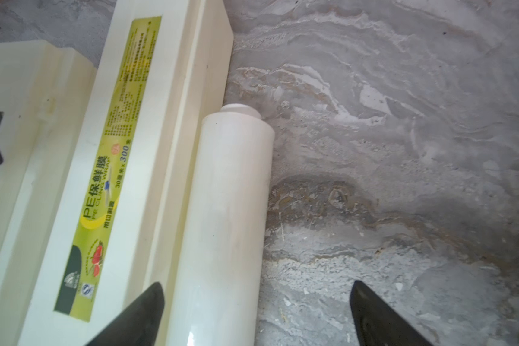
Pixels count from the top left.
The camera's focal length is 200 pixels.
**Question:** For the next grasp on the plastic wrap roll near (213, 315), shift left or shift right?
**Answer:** left

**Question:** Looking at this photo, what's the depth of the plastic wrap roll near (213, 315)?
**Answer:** 0.136 m

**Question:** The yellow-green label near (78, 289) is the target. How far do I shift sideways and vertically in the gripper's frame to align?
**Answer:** left by 0.122 m, down by 0.036 m

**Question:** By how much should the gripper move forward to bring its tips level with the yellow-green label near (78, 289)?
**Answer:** 0.027 m

